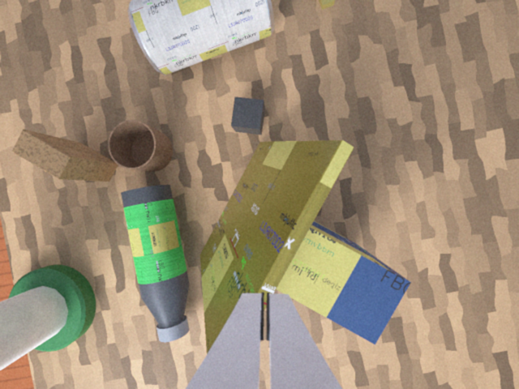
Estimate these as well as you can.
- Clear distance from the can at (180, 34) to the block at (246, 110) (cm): 4.5cm
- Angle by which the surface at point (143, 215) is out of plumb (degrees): 82 degrees
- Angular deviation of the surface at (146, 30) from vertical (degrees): 70 degrees
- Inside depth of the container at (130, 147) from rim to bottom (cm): 3.9cm
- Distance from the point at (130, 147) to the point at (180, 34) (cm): 12.7cm
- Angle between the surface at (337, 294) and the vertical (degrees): 90 degrees
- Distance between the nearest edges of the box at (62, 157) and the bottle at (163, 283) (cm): 3.3cm
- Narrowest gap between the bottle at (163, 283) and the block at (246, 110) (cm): 8.6cm
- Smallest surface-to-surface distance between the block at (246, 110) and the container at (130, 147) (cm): 7.0cm
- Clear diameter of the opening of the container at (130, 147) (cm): 4.4cm
